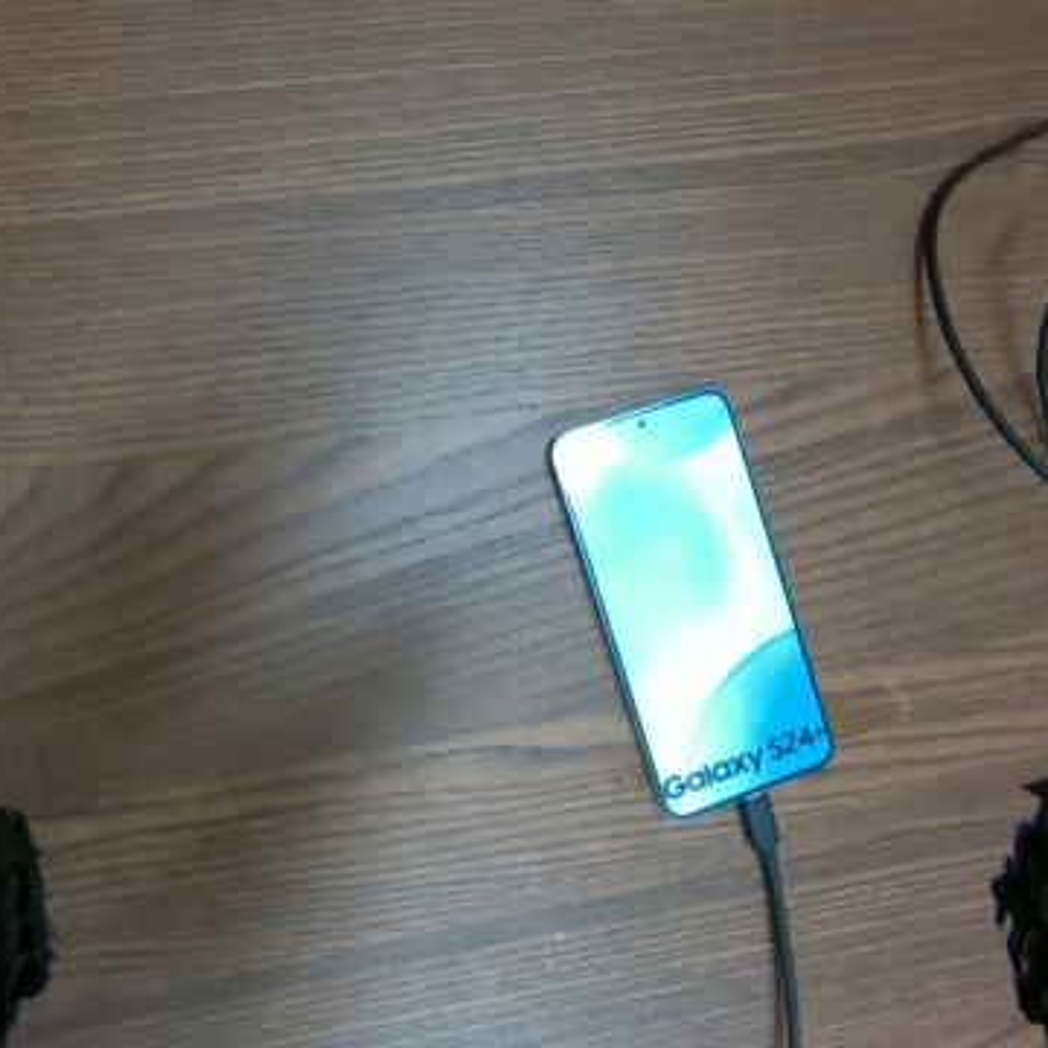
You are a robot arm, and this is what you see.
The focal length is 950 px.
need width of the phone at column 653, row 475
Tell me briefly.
The phone at column 653, row 475 is approximately 7.4 cm in width.
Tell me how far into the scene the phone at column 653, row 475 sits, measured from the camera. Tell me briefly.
In camera coordinates, the phone at column 653, row 475 has a depth of 36.9 cm.
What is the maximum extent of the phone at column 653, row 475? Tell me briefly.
In real life, the phone at column 653, row 475 is about 15.7 cm long.
